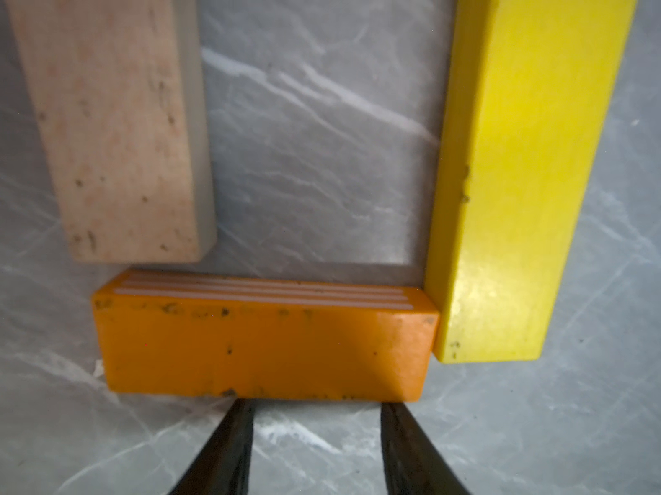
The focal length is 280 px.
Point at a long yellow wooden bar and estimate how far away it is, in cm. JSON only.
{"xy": [510, 196], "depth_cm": 6.6}
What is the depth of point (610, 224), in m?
0.082
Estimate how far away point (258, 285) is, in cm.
7.7
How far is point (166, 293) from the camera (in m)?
0.069
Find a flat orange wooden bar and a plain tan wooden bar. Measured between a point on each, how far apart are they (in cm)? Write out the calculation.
Flat orange wooden bar: pixel (266, 348), depth ≈ 7.2 cm
Plain tan wooden bar: pixel (118, 130), depth ≈ 5.6 cm
Gap in the image plane ≈ 5.3 cm
Depth gap = 7.2 - 5.6 = 1.6 cm
Total distance = √(gap in the image plane² + depth gap²) = √(5.3² + 1.6²) = 5.5 cm
